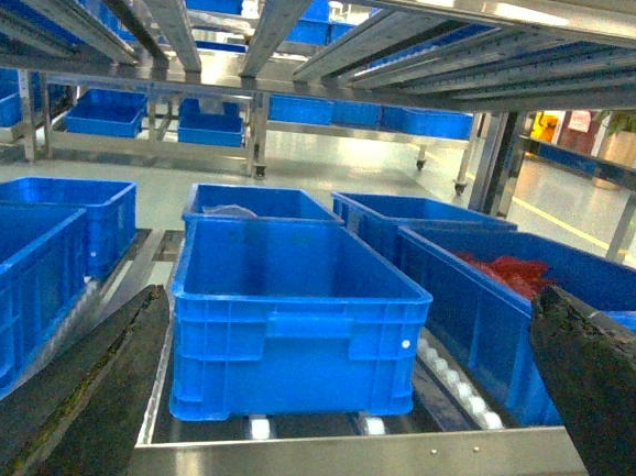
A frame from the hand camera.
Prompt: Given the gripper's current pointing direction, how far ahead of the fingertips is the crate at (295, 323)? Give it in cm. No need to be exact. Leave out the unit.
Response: 30

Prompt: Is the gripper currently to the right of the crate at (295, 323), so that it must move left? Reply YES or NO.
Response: YES.

